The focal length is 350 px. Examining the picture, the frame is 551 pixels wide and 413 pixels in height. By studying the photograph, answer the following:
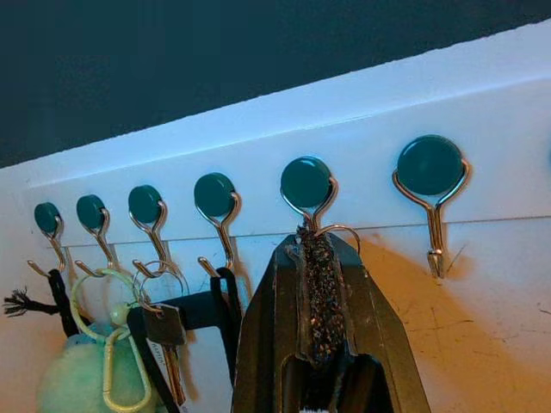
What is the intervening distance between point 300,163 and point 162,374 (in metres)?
0.139

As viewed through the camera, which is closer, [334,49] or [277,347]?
[277,347]

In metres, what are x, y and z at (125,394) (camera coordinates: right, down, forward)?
(-0.076, 0.098, 0.172)

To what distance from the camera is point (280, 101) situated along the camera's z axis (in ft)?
0.422

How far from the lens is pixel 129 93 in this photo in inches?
6.33

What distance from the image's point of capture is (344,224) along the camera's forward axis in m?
0.124

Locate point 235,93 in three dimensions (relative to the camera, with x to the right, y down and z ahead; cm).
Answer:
(-1.6, -4.3, 13.7)

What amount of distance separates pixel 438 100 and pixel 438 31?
0.81 inches

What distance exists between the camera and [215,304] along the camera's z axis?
5.94 inches

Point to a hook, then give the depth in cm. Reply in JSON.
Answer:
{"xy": [320, 211], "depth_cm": 12.7}

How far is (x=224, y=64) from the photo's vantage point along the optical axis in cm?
13.7

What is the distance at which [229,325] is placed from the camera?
0.150 meters

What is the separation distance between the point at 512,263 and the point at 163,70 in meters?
0.151

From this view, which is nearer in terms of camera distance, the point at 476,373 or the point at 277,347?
the point at 277,347

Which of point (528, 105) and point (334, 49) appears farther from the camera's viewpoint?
point (334, 49)

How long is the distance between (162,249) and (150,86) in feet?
0.253

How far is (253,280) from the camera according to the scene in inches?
5.92

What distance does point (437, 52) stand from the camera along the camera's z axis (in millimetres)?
103
